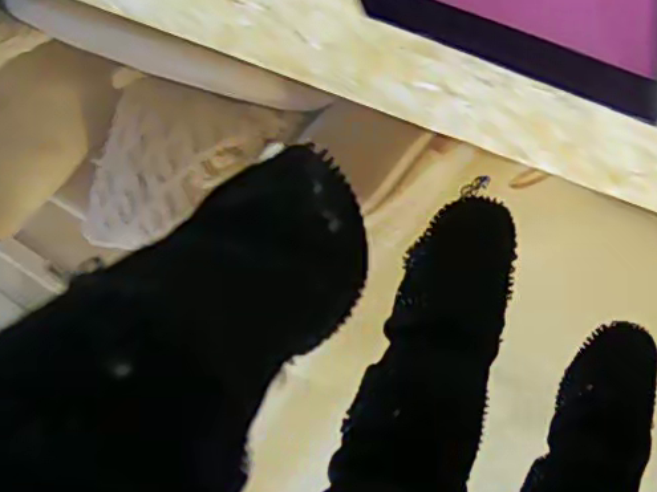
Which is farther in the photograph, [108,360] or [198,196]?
[198,196]

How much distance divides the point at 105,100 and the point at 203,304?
2.396 feet

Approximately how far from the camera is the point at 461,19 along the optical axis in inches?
10.78

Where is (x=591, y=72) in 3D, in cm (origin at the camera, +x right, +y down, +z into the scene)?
(9.1, -6.0, 24.2)

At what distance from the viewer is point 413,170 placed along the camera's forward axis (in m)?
0.563

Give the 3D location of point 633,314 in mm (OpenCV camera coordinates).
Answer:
(197, 44, 440)

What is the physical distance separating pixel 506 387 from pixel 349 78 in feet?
0.872

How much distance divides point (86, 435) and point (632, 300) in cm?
44.3

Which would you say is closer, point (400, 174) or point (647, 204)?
point (647, 204)

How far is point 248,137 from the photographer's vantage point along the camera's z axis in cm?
64.7

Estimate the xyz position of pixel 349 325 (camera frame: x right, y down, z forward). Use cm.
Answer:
(1.7, 5.7, 52.4)

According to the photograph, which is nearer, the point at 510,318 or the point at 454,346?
the point at 454,346

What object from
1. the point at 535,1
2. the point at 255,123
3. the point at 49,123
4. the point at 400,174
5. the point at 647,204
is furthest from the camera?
the point at 49,123

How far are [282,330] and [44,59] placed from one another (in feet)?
2.815

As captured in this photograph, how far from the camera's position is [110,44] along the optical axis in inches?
31.61

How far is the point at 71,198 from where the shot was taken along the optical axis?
2.269 feet

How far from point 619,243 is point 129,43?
0.544 m

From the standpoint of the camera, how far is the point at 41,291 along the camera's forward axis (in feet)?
2.104

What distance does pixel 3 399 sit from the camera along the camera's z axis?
0.059 m

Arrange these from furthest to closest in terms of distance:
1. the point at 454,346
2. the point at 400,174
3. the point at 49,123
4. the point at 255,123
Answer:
1. the point at 49,123
2. the point at 255,123
3. the point at 400,174
4. the point at 454,346

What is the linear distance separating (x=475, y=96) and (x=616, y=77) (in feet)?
0.760

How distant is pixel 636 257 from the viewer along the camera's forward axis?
45.5cm

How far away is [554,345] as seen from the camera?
452mm
